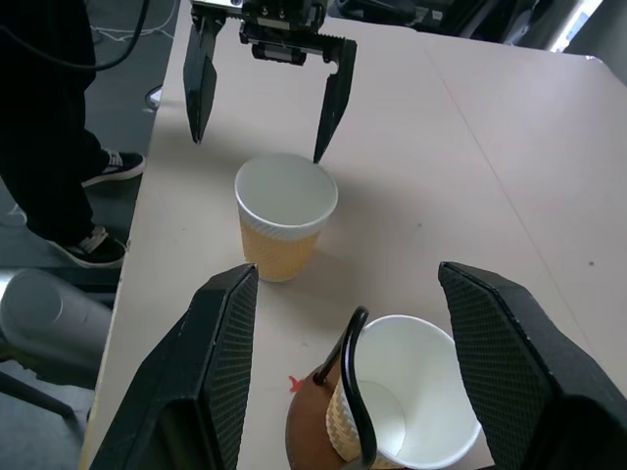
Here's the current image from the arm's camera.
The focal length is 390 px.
Q: Tell me the distance between the spot at x=189, y=203 and the grey cylinder at x=39, y=313. Answer in centimetres. A rough figure will do. Number only.
A: 19
Q: depth of the grey cylinder at x=39, y=313
Answer in centimetres. A rough figure will do. Number only.
A: 37
Q: Find the depth of the spot at x=289, y=446. Answer in centimetres. A rough figure will do. Number only.
A: 21
Q: Need the closer of the spot at x=313, y=376 and the spot at x=478, y=250 to the camera.
A: spot at x=313, y=376
